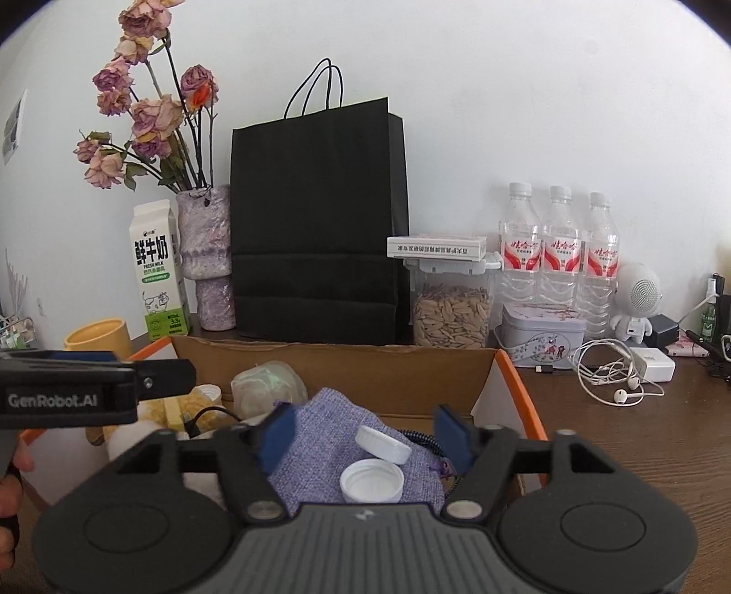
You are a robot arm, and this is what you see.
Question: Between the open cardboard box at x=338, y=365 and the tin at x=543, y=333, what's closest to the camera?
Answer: the open cardboard box

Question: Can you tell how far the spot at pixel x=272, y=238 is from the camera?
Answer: 0.452 meters

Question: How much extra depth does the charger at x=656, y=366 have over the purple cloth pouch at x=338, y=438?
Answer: 0.123 meters

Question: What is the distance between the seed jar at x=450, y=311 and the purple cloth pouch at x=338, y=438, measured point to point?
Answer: 0.265 meters

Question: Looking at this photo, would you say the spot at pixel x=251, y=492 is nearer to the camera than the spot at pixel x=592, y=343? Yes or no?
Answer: yes

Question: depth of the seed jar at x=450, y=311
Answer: 0.402 meters

